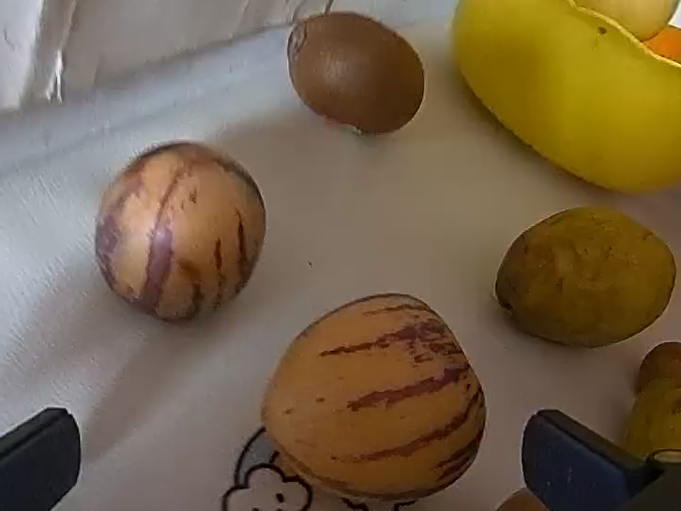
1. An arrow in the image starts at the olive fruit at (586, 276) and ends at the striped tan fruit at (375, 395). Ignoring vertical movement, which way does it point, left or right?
Left.
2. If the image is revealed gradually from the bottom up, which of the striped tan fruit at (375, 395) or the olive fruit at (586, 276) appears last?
The olive fruit.
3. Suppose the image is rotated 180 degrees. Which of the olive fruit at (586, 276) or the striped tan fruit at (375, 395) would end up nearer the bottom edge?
The olive fruit.
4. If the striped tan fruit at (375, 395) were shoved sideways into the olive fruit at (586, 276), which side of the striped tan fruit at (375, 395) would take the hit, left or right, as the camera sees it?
Right.
